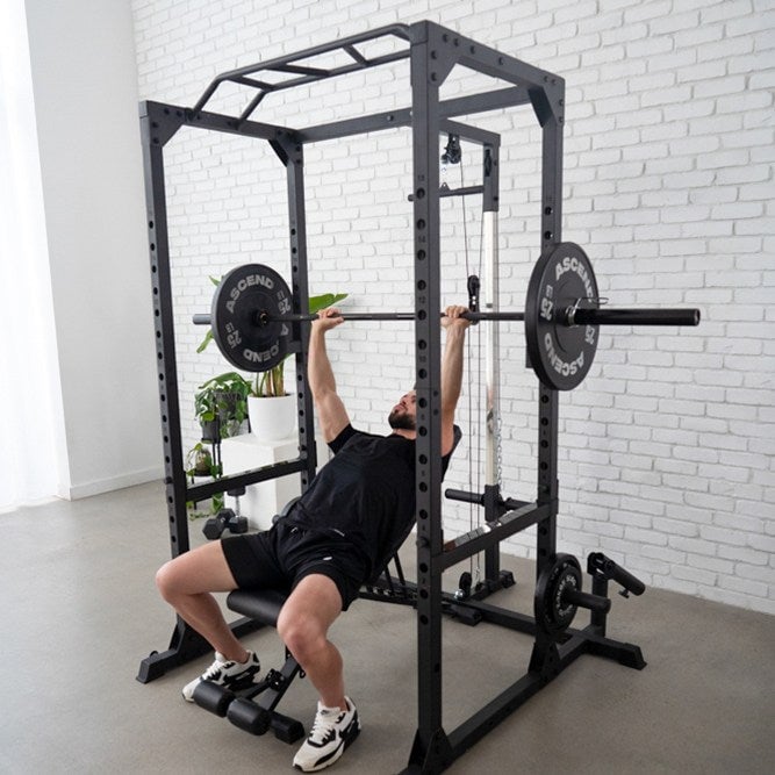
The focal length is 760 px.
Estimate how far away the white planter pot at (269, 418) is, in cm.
423.0
